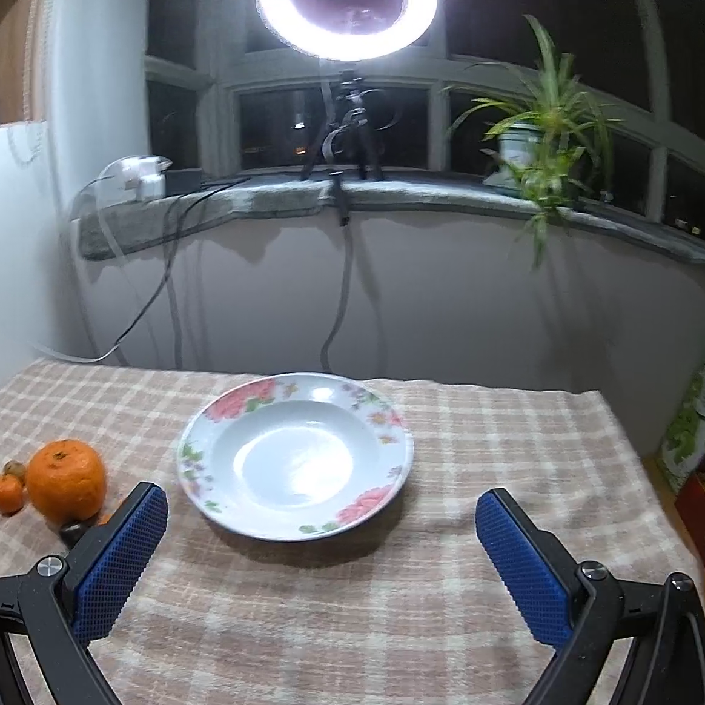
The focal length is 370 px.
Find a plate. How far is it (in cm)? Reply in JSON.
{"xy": [287, 458], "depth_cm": 30.4}
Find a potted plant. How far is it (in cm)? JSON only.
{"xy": [556, 126], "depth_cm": 32.7}
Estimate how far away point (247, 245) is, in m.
0.495
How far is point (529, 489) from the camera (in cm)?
26.4
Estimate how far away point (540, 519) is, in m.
0.239
